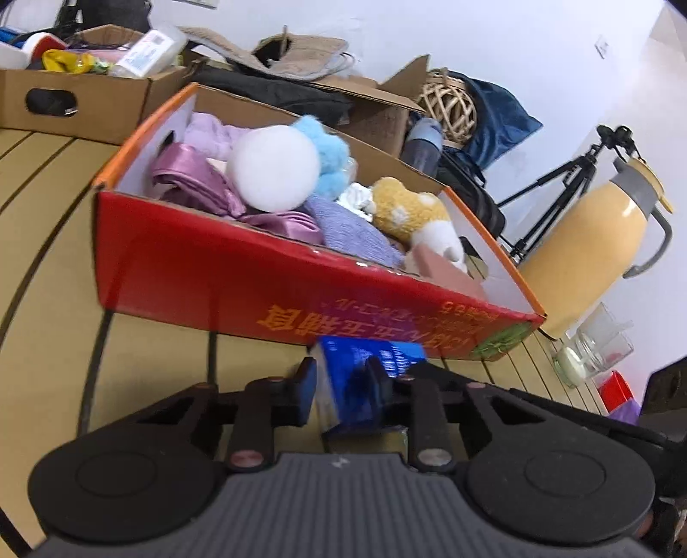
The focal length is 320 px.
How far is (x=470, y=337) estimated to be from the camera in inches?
8.82

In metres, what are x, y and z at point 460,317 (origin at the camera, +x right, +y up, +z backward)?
(0.076, -0.020, -0.196)

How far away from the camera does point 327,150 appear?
9.53 inches

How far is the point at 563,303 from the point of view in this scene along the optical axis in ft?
1.279

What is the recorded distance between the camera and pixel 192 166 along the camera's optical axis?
15.0cm

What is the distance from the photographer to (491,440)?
0.206 feet

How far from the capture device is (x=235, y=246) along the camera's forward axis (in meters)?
0.123

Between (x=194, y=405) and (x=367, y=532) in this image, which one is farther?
(x=194, y=405)

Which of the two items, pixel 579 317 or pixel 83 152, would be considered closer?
pixel 83 152

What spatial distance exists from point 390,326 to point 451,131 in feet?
2.424

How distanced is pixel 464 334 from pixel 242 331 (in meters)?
0.152

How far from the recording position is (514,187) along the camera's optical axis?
1115mm

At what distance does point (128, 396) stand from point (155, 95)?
266 mm

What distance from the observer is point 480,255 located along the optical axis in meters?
0.326

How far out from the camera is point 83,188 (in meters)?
0.175

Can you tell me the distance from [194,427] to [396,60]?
94.7 centimetres

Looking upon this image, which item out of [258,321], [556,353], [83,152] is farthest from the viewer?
[556,353]

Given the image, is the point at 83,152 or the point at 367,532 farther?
the point at 83,152

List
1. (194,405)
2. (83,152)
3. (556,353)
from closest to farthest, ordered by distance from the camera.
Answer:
(194,405)
(83,152)
(556,353)

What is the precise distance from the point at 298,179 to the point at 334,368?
12.3 cm

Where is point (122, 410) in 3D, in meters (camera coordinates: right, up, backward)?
(-0.095, -0.053, -0.107)

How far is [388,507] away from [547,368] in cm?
40.3

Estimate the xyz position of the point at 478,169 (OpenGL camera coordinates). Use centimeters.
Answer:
(36.7, 31.7, -77.0)
